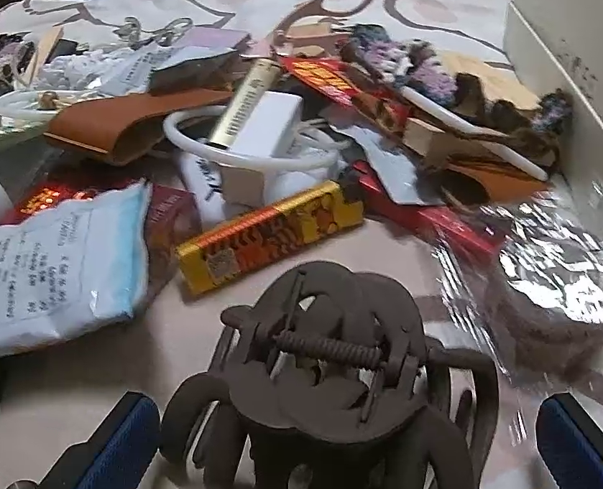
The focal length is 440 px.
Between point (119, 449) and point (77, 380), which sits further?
point (77, 380)

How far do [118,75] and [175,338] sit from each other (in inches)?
7.73

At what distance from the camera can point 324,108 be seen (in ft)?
0.713

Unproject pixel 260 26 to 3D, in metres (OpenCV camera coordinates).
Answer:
(-0.042, -0.202, 0.377)

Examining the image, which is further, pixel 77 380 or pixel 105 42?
pixel 105 42

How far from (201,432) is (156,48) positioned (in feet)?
0.827

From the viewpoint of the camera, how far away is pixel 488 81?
23.7 cm

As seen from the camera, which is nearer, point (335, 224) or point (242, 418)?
point (242, 418)

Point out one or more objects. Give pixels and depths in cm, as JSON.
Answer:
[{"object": "wrapped brown tape roll", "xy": [555, 293], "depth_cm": 11.4}, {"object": "yellow bar", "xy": [269, 235], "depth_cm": 16.5}]

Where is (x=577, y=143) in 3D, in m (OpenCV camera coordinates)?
(0.133, -0.052, 0.183)

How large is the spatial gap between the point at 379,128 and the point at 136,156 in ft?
0.361

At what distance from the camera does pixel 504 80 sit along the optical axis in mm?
242

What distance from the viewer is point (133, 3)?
46.6 cm

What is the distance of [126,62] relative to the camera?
0.266 m

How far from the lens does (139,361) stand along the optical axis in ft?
0.451

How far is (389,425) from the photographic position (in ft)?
0.264

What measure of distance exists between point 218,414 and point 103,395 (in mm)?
55

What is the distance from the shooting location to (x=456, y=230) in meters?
0.161
